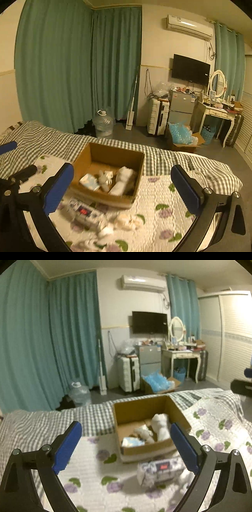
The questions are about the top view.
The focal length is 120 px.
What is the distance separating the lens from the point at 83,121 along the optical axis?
6.610 ft

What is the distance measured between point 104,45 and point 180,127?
6.205 ft

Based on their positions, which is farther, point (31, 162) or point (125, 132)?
point (125, 132)

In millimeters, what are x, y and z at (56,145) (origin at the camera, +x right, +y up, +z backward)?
(-374, -103, -565)

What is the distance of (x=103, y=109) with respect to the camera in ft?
7.235

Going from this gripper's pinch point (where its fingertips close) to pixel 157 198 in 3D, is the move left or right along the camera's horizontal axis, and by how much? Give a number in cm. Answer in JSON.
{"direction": "right", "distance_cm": 11.6}

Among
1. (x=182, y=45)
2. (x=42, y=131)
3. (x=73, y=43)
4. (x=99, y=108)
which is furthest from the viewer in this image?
(x=99, y=108)

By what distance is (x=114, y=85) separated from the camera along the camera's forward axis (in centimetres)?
212.1

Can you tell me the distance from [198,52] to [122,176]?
2.286 m

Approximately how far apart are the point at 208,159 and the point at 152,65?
1786 mm

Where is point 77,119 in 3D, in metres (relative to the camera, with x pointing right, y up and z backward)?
(-0.781, 0.112, -1.818)

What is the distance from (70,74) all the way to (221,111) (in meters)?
2.375

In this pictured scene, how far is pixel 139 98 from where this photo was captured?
2.104m

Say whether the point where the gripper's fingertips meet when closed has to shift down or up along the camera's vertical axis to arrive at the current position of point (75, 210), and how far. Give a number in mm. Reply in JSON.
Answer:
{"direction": "down", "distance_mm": 181}

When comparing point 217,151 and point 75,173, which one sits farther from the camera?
point 217,151

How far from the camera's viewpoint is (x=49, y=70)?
102.1 cm

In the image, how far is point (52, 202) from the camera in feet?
0.202

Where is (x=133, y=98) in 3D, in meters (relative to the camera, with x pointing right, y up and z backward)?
(0.139, 0.496, -2.113)

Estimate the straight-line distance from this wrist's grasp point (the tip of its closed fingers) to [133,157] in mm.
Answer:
313

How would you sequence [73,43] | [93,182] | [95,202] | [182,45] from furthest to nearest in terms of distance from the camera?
1. [182,45]
2. [73,43]
3. [93,182]
4. [95,202]

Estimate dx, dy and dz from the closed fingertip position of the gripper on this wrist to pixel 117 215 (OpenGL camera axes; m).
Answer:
(-0.020, -0.223, -0.152)

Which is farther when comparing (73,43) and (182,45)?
(182,45)

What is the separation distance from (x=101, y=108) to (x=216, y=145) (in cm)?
236.4

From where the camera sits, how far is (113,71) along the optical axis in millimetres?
2007

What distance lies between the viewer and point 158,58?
1.754m

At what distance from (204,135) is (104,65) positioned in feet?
7.015

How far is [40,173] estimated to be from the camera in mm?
395
